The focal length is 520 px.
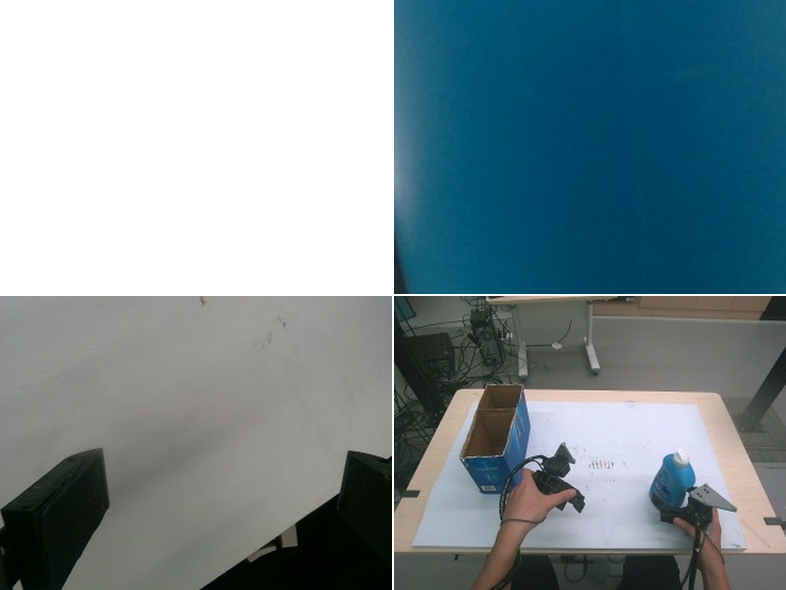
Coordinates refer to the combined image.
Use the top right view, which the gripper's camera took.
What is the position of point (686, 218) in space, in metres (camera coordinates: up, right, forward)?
(-0.007, 0.009, 0.049)

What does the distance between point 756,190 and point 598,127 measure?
0.053 ft

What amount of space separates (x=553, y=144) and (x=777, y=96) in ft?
0.068

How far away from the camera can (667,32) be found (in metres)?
0.042

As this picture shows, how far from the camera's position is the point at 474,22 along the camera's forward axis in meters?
0.046

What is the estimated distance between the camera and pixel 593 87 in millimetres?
45

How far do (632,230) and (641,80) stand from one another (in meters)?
0.015

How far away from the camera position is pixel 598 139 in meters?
0.047

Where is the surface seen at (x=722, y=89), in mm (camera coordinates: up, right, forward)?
(5, 11, 44)

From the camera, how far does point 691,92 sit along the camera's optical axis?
44 mm

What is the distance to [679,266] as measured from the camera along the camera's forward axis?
51 mm

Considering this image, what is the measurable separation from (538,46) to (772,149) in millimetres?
23

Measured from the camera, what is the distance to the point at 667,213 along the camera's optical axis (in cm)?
4.9

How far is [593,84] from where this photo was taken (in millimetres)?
45
